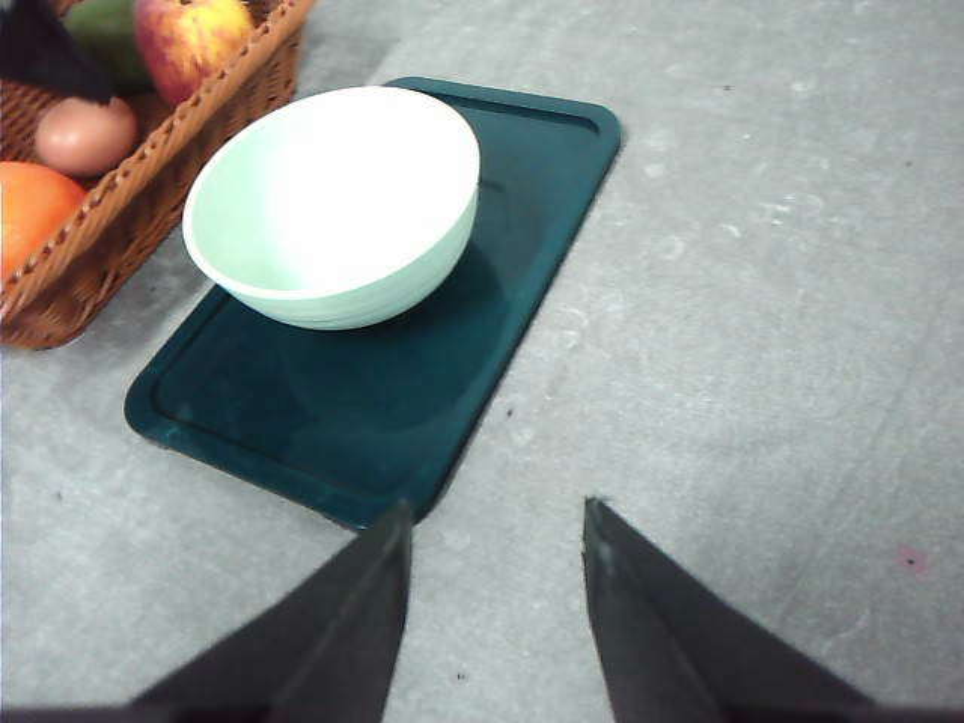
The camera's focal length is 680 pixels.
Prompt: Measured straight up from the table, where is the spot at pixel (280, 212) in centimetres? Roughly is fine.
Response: 3

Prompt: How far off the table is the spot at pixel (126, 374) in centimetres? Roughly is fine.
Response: 0

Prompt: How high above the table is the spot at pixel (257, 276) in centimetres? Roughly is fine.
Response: 3

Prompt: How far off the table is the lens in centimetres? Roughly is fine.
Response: 26

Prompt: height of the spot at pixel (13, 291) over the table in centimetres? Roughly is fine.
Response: 6

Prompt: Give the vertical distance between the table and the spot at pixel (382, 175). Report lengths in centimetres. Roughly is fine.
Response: 3

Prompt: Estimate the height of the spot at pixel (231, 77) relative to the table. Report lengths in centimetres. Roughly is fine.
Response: 6

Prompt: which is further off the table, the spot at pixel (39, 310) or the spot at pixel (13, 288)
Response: spot at pixel (13, 288)

